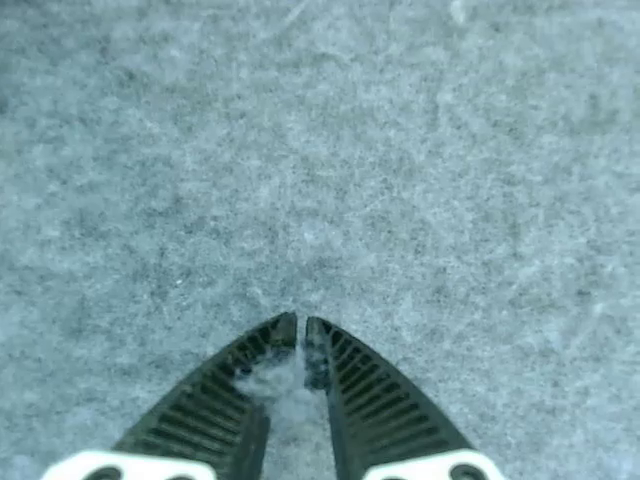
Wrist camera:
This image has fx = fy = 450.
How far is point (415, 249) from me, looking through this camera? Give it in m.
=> 0.140
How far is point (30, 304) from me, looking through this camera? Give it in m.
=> 0.140
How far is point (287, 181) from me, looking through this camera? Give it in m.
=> 0.144
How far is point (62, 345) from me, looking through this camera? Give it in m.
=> 0.138
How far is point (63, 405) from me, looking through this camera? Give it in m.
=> 0.135
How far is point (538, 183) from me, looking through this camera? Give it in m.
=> 0.142
